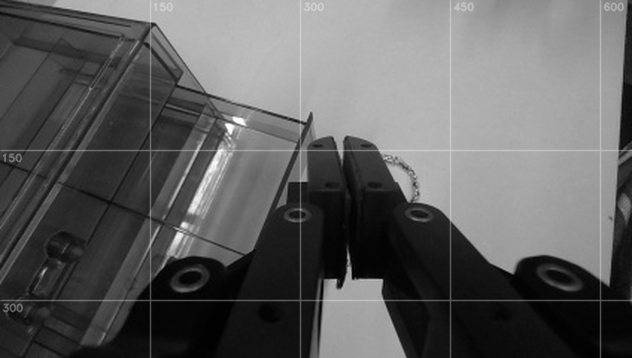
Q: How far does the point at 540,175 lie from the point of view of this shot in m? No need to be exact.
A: 0.20 m
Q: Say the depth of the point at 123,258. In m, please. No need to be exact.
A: 0.17 m
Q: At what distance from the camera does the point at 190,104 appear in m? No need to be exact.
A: 0.19 m
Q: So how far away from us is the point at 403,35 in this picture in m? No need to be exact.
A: 0.26 m
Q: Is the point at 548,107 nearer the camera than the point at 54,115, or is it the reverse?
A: the point at 54,115
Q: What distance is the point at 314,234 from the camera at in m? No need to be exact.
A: 0.07 m
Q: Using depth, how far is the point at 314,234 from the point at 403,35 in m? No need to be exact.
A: 0.23 m
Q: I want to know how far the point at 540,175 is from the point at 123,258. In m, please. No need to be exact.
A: 0.25 m
